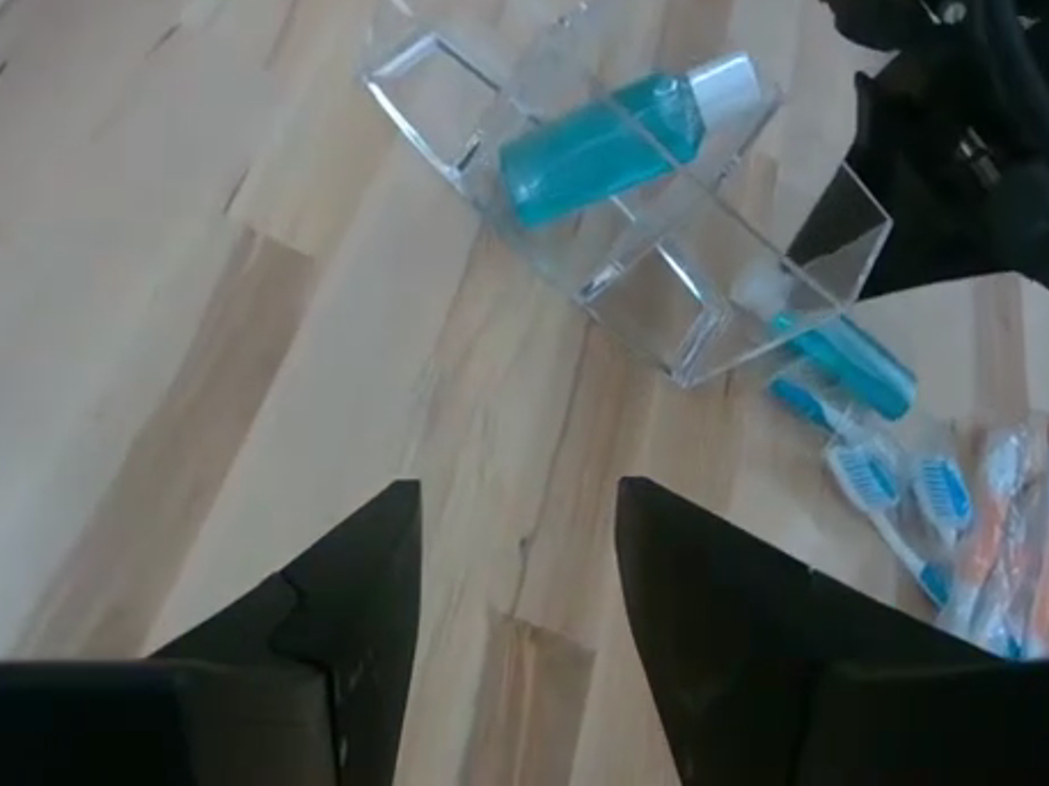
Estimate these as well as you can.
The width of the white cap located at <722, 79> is 2.0 centimeters.
